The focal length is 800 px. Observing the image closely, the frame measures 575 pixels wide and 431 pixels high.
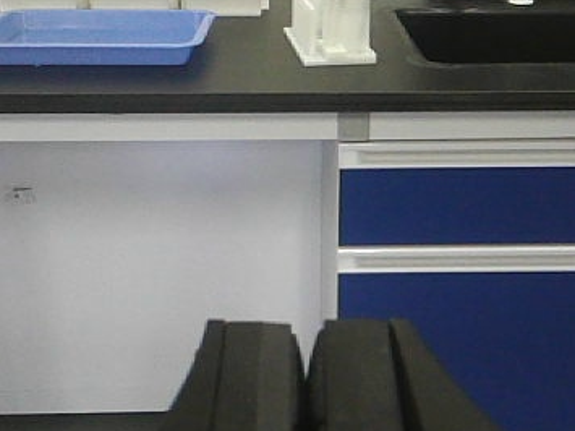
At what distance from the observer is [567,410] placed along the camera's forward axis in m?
1.136

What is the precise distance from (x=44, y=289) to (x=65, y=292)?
0.038 metres

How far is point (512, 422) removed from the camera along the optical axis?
1.143 meters

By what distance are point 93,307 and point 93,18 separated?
53.3 centimetres

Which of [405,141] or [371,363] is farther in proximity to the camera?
[405,141]

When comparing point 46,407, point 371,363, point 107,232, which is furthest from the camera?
point 46,407

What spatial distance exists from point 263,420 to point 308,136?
0.890m

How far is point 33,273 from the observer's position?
1.459 metres

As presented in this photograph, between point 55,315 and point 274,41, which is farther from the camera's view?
point 55,315

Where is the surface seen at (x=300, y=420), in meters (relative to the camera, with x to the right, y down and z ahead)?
(0.001, 0.024, 0.094)

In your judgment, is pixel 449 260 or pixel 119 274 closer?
pixel 449 260

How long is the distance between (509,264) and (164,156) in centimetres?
61.6

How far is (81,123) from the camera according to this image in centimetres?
96.0

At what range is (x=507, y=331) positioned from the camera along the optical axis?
1.088 meters

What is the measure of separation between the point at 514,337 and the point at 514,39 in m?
0.606

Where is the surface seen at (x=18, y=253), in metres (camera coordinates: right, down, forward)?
(-0.475, 0.067, 1.443)

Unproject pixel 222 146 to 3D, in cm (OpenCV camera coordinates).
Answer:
(-11.1, -11.6, 135.7)

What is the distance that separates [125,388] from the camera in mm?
1558

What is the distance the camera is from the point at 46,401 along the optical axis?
1.574 m

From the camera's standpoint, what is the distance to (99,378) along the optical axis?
1.551m

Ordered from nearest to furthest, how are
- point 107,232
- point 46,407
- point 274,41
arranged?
1. point 274,41
2. point 107,232
3. point 46,407

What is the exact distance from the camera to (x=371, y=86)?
958mm

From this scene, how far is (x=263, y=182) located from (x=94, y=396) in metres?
0.546
